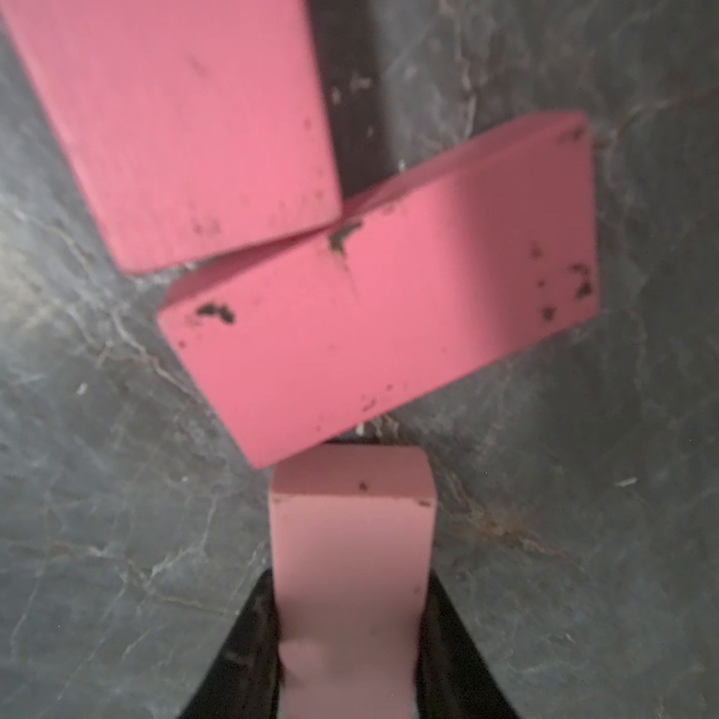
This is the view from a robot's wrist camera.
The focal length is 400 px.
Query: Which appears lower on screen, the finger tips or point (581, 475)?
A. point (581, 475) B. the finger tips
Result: B
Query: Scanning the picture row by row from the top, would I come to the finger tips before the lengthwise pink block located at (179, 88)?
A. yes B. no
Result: B
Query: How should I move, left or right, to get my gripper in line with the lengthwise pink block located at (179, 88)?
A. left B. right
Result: A
